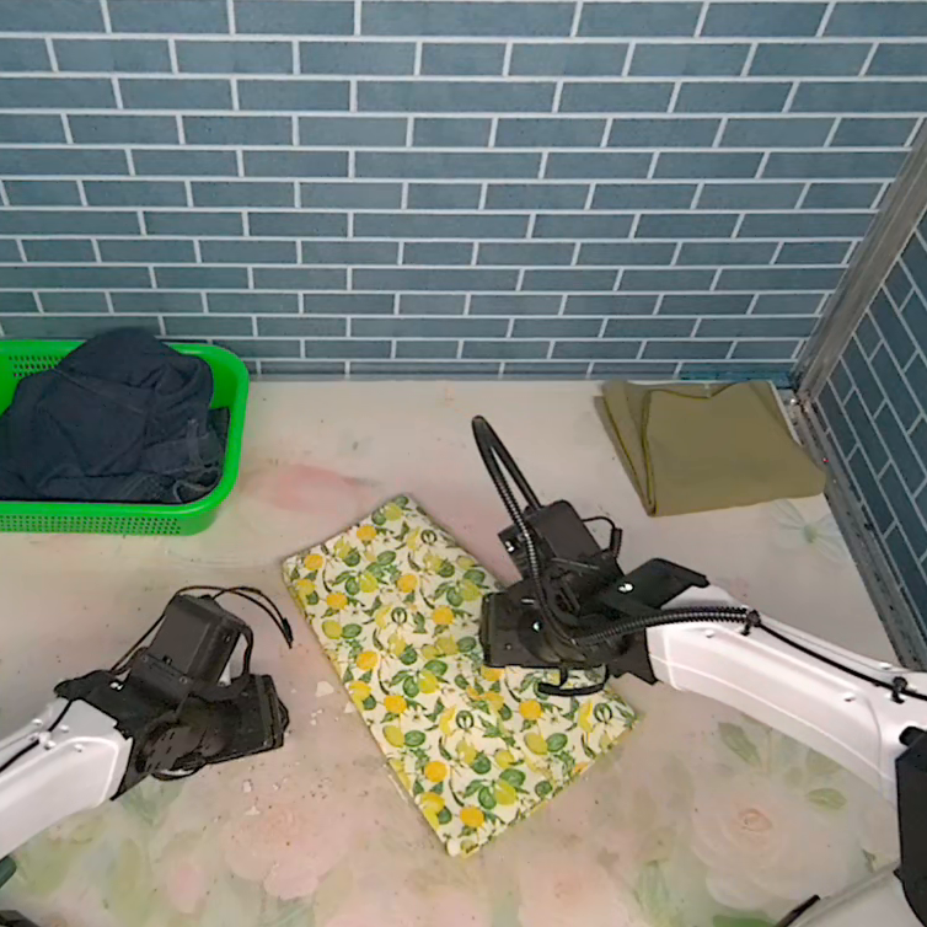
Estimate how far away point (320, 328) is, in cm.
121.3
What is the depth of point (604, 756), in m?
0.899
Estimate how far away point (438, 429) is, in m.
1.198
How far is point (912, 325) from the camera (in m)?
1.071
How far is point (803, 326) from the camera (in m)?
1.223
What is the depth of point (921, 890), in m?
0.476
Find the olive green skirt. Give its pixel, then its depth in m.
(724, 444), 1.154 m
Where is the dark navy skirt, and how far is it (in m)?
(128, 417), 1.109 m
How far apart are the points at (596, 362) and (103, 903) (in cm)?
90.7
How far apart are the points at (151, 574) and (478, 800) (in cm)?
44.1
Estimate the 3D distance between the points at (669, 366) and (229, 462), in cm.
65.6
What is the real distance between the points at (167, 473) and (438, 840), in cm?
50.3
